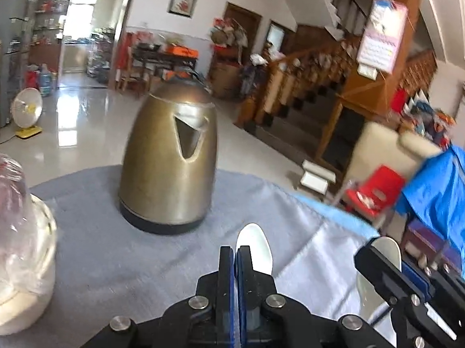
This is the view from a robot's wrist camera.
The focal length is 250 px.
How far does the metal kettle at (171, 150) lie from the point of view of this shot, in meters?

0.312 meters, roughly.

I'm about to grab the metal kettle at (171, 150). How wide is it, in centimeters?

The metal kettle at (171, 150): about 13.4 centimeters.

